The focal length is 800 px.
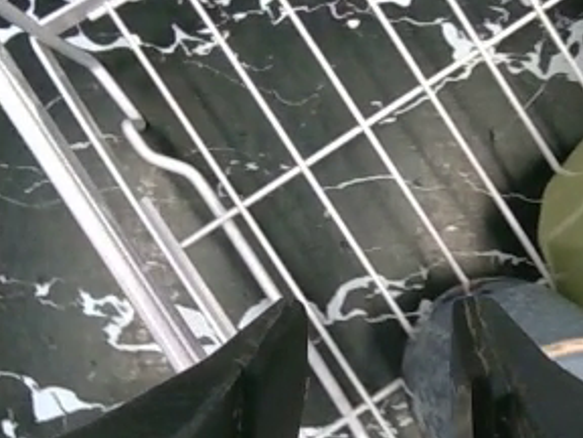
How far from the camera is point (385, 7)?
0.33 meters

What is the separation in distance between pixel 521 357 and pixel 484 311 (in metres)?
0.03

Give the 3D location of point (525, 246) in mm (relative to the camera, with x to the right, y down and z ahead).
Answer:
(99, 12, 328)

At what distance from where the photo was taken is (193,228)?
336 mm

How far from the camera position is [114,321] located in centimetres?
33.8

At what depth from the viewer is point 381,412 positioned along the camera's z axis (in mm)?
331

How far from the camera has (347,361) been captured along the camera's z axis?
331 millimetres

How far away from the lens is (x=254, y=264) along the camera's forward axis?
1.089ft

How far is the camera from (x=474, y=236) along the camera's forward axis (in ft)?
1.08

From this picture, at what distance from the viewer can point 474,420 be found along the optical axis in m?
0.10

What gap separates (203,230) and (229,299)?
0.03 m

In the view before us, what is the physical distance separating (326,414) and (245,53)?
153 millimetres

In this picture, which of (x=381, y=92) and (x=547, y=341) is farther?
(x=381, y=92)

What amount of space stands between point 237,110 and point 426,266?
3.98 inches

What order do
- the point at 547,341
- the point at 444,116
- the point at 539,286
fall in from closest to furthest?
the point at 547,341
the point at 539,286
the point at 444,116

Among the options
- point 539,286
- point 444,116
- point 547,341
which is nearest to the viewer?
point 547,341

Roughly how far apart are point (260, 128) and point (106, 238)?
0.488ft

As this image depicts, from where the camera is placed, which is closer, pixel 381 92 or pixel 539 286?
pixel 539 286

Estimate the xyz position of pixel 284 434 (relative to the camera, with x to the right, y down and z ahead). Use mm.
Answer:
(-1, 32, 120)

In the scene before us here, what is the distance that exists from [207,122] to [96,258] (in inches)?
2.79

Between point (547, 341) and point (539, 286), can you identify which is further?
point (539, 286)

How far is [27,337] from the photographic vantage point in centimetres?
34.0

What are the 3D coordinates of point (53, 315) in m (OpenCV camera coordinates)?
(-0.094, 0.039, 0.339)
